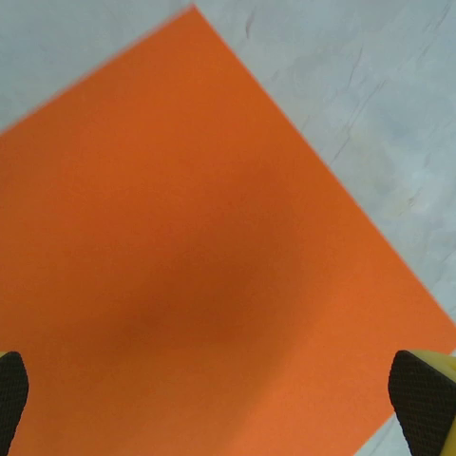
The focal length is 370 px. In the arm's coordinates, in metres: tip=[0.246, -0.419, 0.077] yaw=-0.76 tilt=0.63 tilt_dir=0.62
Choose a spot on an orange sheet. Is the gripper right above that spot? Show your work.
Orange sheet: at (199, 299)
Going straight down, the gripper lands at: (185, 342)
Error right in the image ≈ 0.005 m
Error up in the image ≈ 0.016 m
Image right, in the arm's axes = (cos(yaw), sin(yaw)) = (cos(-0.76), sin(-0.76)) = (0.725, -0.689)
Image up, in the arm's axes = (-sin(yaw), cos(yaw)) = (0.689, 0.725)
Move = error right × image right + error up × image up = 0.005 × (0.725, -0.689) + 0.016 × (0.689, 0.725) = (0.015, 0.008) m
Goal = tip + move = (0.246, -0.419) + (0.015, 0.008) = (0.261, -0.411) m
Distance to move = √(0.015² + 0.008²) = 0.017 m
Lined up (within 0.02 m)? 0.017 < 0.02, so yes
